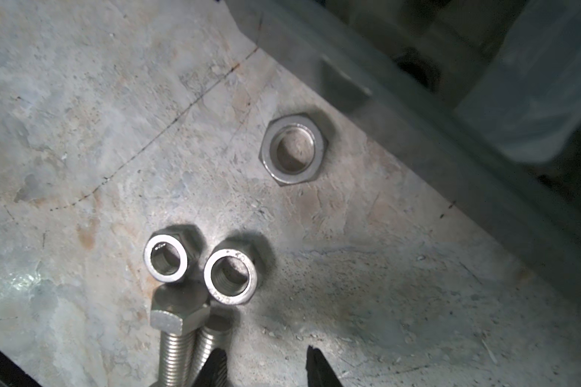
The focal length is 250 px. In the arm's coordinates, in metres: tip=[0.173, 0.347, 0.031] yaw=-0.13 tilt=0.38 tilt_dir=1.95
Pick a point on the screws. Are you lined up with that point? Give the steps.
Screws: pixel (173, 347)
Spot straight below the gripper: (270, 326)
Offset right in the image ≈ -0.040 m
Offset up in the image ≈ -0.004 m
Image right, in the arm's axes = (cos(yaw), sin(yaw)) = (cos(-0.13), sin(-0.13)) = (0.992, -0.130)
Image up, in the arm's axes = (-sin(yaw), cos(yaw)) = (0.130, 0.992)
Move = offset right · image right + offset up · image up = -0.040 · (0.992, -0.130) + (-0.004) · (0.130, 0.992) = (-0.040, 0.001) m
New position = tip + move = (0.173, 0.347) + (-0.040, 0.001) = (0.133, 0.348) m
Distance to move = √((-0.040)² + 0.001²) = 0.040 m
Lined up (within 0.02 m)? 0.040 ≥ 0.02, so no
